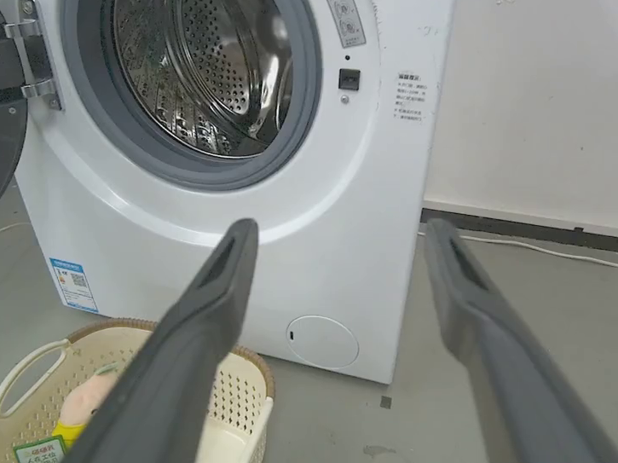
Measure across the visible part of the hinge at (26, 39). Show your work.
True size ≈ 11.1 cm
Opposite edges: (18, 6), (40, 97)
Apparent size = √((40 - 18)² + (97 - 6)²) = 94 px
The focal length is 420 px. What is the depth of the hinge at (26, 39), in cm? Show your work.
Depth = focal length · true size / apparent size = 420 · 11.1 / 94 = 49.6 cm
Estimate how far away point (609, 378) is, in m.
0.693
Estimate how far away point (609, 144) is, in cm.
89.3
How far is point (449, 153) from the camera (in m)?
0.990
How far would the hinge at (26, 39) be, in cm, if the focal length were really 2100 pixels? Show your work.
Depth = focal length · true size / apparent size = 2100 · 11.1 / 94 = 248.0 cm
